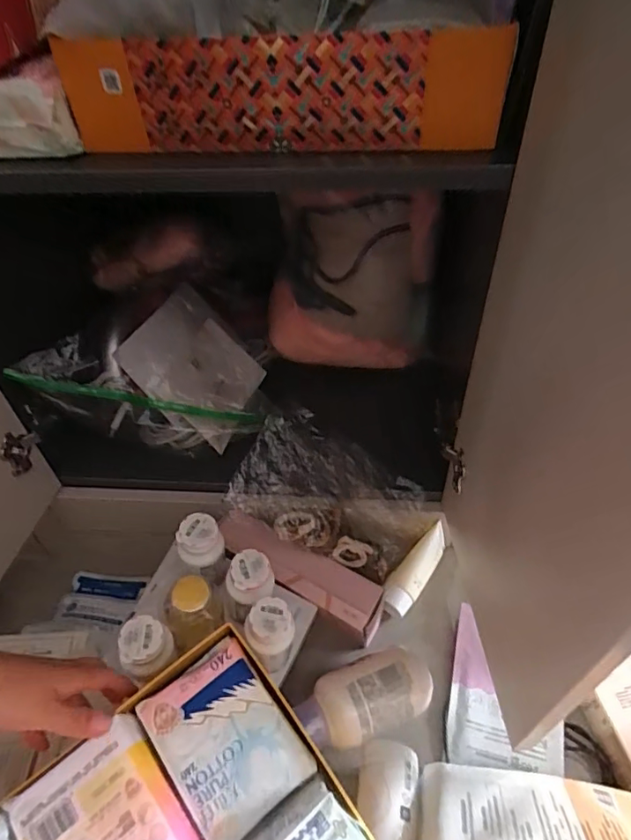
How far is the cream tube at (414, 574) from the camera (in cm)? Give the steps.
Endpoints: (444, 530), (384, 611)
Actual span ≈ 13.2 cm
Span in pixels = sqrt((444 - 384)^2 + (611 - 530)^2) = 101 px
Focal length ≈ 520 px
Distance = focal length * actual span / span in pixels = 520 * 13.2 / 101 = 68.0 cm
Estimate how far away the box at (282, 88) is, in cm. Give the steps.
Endpoints: (66, 100), (507, 85)
Actual span ≈ 33.9 cm
Span in pixels = sqrt((507 - 66)^2 + (100 - 85)^2) = 441 px
Distance = focal length * actual span / span in pixels = 520 * 33.9 / 441 = 40.0 cm
